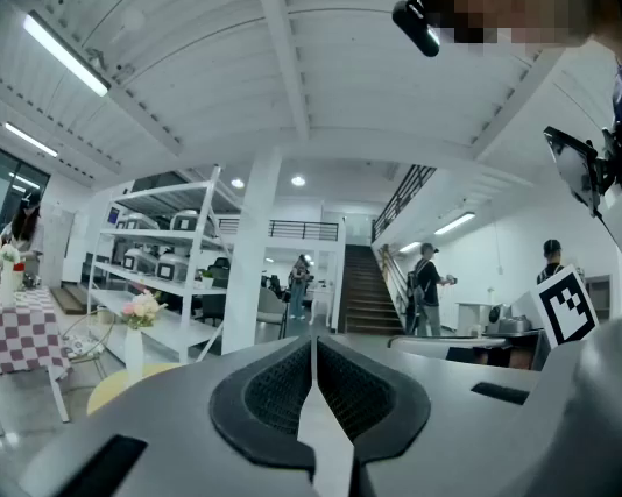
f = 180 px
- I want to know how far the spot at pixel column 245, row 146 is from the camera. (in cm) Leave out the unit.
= 191.8
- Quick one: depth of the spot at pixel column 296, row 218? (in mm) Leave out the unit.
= 7783
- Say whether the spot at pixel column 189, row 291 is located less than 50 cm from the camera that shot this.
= no
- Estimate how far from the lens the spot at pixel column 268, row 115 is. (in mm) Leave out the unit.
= 1689
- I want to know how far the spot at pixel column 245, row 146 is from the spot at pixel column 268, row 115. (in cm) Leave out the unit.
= 46.3
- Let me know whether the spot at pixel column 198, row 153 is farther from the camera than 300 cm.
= no
